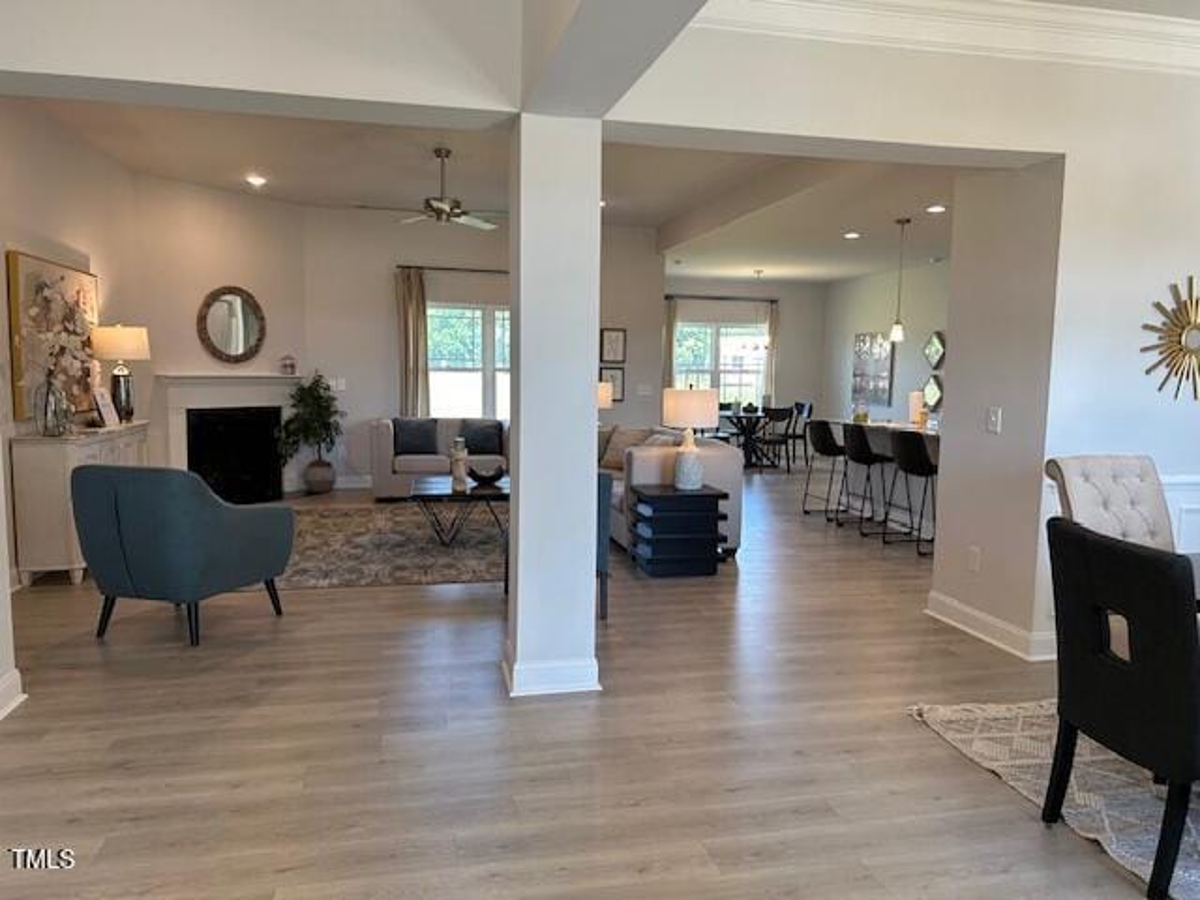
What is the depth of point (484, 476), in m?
5.758
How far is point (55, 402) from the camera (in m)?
4.953
